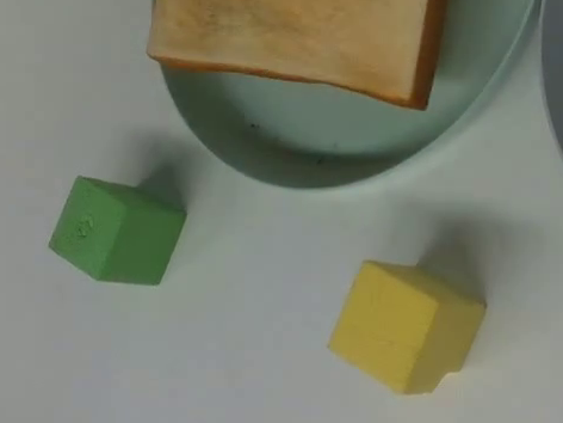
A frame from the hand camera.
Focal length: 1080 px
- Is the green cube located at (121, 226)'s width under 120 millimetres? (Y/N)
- Y
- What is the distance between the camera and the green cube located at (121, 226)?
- In this image, the depth of the green cube located at (121, 226) is roughly 44.5 centimetres.
